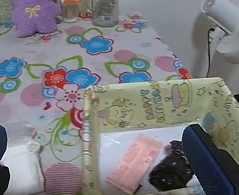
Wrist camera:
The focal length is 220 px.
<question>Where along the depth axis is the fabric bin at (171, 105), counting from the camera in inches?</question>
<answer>12.3 inches.</answer>
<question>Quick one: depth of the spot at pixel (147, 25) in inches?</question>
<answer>25.5 inches.</answer>
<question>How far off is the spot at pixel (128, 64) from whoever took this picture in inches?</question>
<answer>19.3 inches.</answer>
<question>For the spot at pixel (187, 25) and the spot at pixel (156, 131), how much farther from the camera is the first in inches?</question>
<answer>21.1 inches.</answer>
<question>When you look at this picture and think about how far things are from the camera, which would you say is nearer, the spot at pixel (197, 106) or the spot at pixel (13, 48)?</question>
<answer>The spot at pixel (197, 106).</answer>
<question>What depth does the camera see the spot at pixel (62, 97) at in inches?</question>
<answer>15.9 inches.</answer>
